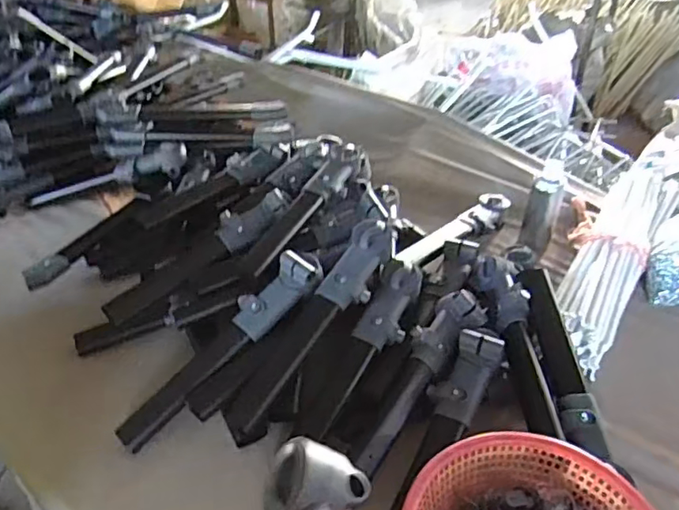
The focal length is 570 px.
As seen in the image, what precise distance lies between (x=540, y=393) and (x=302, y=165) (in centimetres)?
66.6

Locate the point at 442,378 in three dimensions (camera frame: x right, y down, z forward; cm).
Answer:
(15.4, 18.5, 84.4)

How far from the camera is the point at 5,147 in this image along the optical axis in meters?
1.235

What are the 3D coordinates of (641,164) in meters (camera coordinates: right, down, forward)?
(0.746, -0.222, 1.408)

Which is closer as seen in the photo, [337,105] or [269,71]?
[337,105]

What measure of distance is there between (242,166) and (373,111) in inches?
19.70

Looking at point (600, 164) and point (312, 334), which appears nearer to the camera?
point (312, 334)

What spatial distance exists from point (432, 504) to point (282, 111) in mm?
947

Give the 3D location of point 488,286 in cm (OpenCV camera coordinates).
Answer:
(26.1, 5.6, 99.2)

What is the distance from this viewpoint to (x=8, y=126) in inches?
48.31

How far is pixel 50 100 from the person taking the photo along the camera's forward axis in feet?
4.431

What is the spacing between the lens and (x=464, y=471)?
0.729 metres

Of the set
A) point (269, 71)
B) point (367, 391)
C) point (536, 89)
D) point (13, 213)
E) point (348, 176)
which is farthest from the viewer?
point (536, 89)

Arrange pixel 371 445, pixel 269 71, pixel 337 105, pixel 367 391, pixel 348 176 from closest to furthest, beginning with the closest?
pixel 371 445, pixel 367 391, pixel 348 176, pixel 337 105, pixel 269 71

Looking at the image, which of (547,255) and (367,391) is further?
(547,255)

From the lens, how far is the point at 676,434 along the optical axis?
0.853 meters

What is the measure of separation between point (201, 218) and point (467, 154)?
2.256ft

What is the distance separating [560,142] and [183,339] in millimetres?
1698

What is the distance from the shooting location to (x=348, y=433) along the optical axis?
788 mm

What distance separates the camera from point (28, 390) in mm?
868

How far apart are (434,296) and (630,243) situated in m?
0.443

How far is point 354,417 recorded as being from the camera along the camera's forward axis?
2.659 feet

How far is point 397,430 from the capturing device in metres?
0.789
